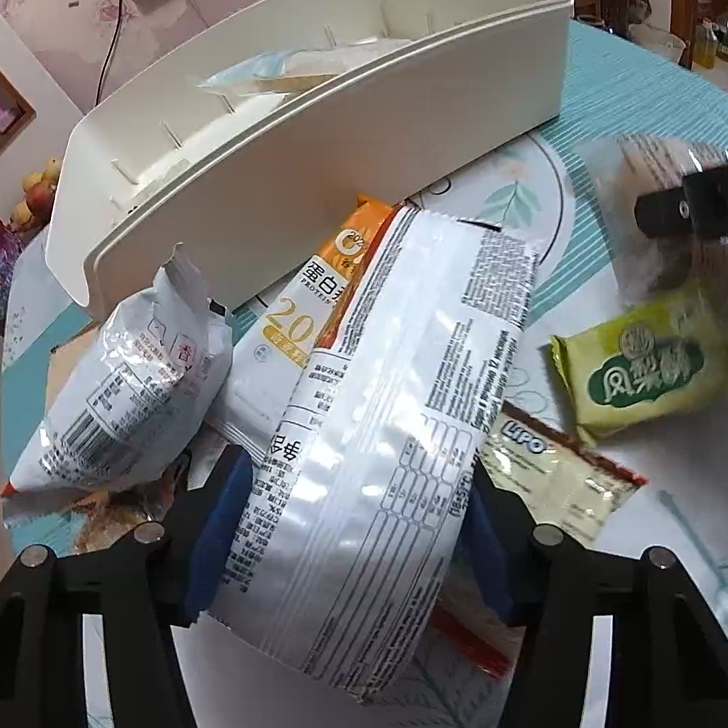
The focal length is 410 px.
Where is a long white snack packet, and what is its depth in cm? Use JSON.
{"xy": [380, 432], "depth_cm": 11.0}
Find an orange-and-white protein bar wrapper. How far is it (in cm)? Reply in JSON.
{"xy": [306, 305], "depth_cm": 18.1}
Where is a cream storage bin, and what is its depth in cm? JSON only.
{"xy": [346, 164], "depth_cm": 16.5}
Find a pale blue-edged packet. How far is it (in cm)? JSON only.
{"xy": [293, 74], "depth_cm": 19.9}
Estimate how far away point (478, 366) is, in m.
0.116
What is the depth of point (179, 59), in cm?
26.8
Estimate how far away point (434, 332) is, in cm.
12.1
